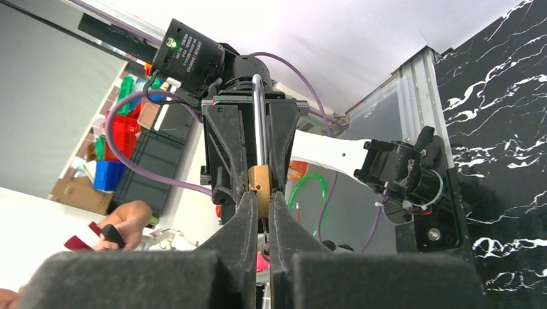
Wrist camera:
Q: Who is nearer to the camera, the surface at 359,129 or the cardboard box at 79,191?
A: the surface at 359,129
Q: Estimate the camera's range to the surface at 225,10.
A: 62.5 cm
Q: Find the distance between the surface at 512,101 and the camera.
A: 44.3 cm
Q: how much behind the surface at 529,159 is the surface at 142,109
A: 205.1 cm
